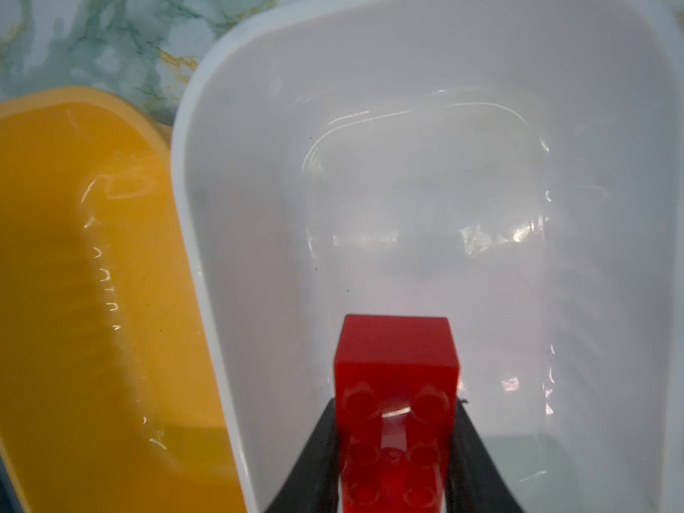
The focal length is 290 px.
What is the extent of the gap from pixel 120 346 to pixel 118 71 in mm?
175

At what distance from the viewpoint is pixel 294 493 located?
62 millimetres

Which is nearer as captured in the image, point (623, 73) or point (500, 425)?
point (623, 73)

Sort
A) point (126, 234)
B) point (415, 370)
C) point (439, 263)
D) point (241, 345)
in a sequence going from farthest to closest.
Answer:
1. point (126, 234)
2. point (439, 263)
3. point (241, 345)
4. point (415, 370)

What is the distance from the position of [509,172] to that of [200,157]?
0.445ft

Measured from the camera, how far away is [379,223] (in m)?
0.159

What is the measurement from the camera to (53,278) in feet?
0.699

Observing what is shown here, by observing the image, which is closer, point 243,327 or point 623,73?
point 623,73

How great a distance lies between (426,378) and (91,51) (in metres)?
0.262

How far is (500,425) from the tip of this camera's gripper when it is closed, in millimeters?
112

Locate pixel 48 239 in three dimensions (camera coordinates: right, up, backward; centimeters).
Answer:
(-18.0, 1.1, -21.1)

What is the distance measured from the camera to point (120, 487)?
23.1cm

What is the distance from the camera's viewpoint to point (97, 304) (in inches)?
9.10

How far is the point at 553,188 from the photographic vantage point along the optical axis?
12.7 cm

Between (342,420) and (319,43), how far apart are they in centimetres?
10.7

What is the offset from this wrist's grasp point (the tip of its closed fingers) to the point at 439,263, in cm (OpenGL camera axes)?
(4.1, 4.5, -5.8)

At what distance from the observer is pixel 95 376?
0.230 metres

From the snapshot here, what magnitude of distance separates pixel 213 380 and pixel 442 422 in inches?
7.74

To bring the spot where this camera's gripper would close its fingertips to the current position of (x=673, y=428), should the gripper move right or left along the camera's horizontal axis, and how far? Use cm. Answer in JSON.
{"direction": "right", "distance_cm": 9.3}

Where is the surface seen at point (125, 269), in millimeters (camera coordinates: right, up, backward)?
(-148, -8, -226)

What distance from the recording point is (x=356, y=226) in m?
0.163

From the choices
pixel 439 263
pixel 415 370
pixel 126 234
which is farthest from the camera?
pixel 126 234

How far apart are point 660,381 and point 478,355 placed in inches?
3.20

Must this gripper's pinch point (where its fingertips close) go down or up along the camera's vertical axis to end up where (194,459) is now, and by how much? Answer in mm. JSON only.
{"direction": "down", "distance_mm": 98}

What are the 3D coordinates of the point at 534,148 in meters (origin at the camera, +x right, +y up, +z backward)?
(0.094, 0.050, -0.126)

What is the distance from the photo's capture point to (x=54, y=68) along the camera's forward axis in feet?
0.697

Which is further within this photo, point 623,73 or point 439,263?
point 439,263
